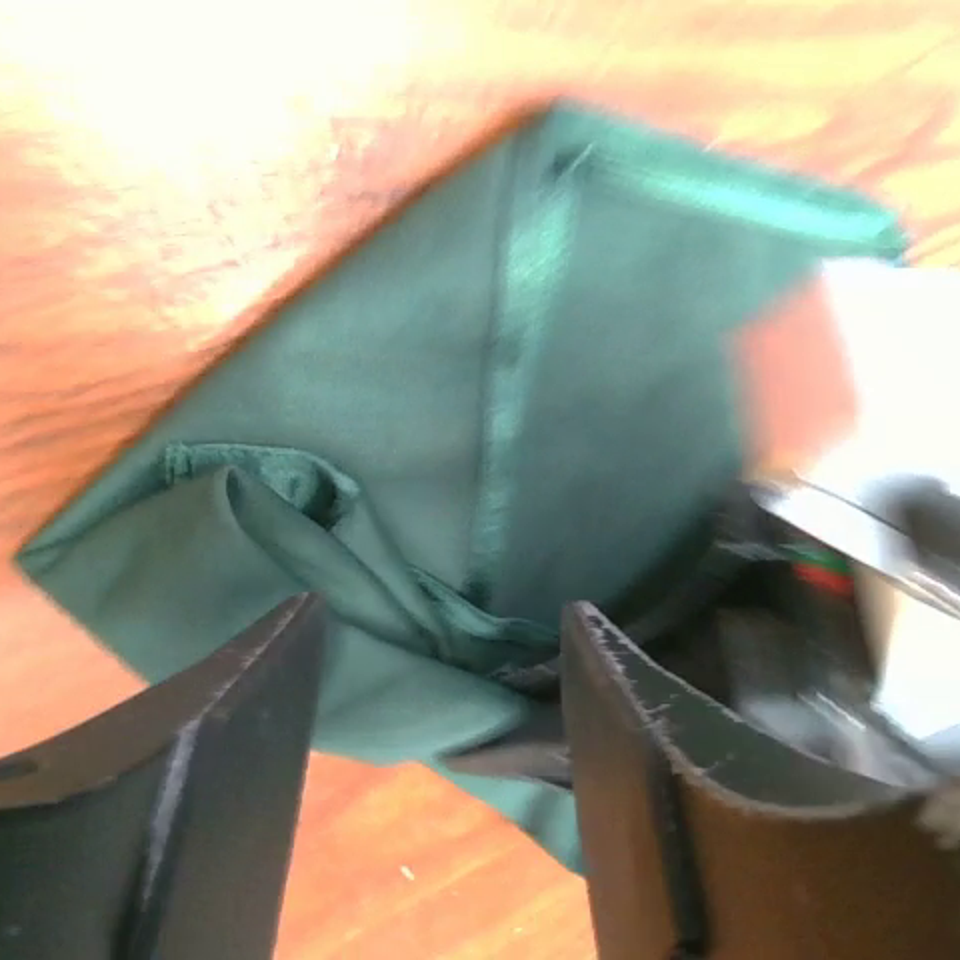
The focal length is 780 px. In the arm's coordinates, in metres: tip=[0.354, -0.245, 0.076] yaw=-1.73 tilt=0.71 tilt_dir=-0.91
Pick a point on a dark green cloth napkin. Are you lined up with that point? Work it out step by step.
Dark green cloth napkin: at (481, 431)
Where the gripper would land if it went straight down: (330, 517)
Error right in the image ~ 0.045 m
Error up in the image ~ 0.015 m
Image right, in the arm's axes = (cos(yaw), sin(yaw)) = (cos(-1.73), sin(-1.73)) = (-0.159, -0.987)
Image up, in the arm's axes = (-sin(yaw), cos(yaw)) = (0.987, -0.159)
Move = error right * image right + error up * image up = 0.045 * (-0.159, -0.987) + 0.015 * (0.987, -0.159) = (0.008, -0.047) m
Goal = tip + move = (0.354, -0.245) + (0.008, -0.047) = (0.362, -0.292) m
Length of the move = sqrt(0.008**2 + (-0.047)**2) = 0.048 m
Lined up (within 0.02 m)? 0.048 >= 0.02, so no
